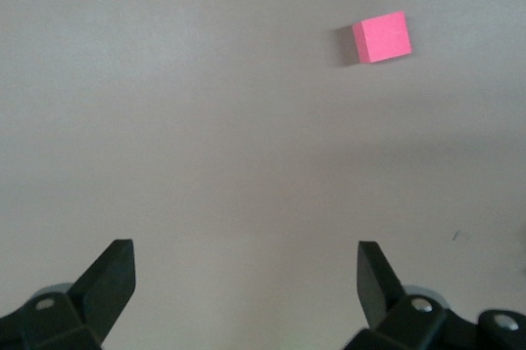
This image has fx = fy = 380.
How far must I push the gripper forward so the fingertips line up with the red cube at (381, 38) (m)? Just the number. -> 0.370
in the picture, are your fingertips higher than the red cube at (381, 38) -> no
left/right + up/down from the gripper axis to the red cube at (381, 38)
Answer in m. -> right: 0.163, then up: 0.142
